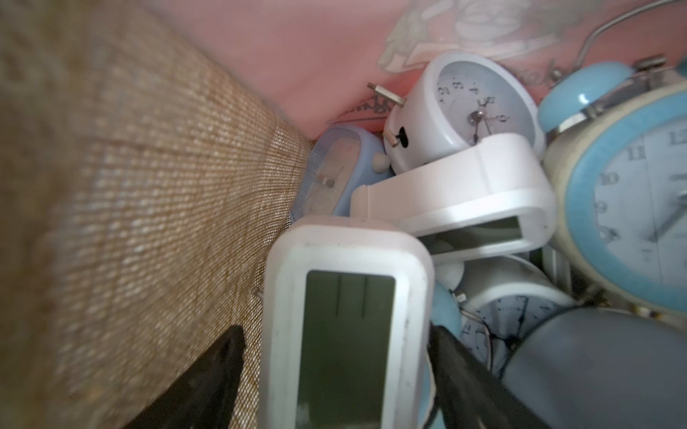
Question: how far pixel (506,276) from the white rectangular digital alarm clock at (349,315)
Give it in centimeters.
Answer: about 9.6 cm

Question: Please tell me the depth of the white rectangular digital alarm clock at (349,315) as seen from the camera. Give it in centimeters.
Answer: about 7.3 cm

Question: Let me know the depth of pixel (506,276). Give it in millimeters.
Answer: about 122 mm

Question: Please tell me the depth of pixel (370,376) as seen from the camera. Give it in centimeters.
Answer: about 7.5 cm

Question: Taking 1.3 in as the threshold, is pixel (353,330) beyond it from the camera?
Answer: yep

